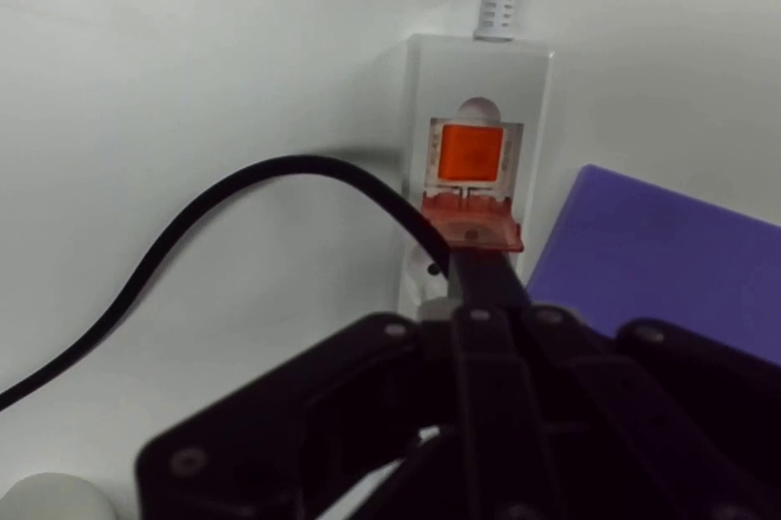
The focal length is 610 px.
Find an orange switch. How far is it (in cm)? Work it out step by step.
Position in the image: (469, 158)
Opposite edges: (440, 150), (500, 156)
Apparent span = sqrt((500 - 440)^2 + (156 - 150)^2) = 60 px
Actual span: about 2.1 cm
Depth = focal length * actual span / apparent span = 610 * 2.1 / 60 = 21.4 cm
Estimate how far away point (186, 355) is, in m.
0.295
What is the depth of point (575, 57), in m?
0.245
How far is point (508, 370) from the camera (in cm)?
10.1
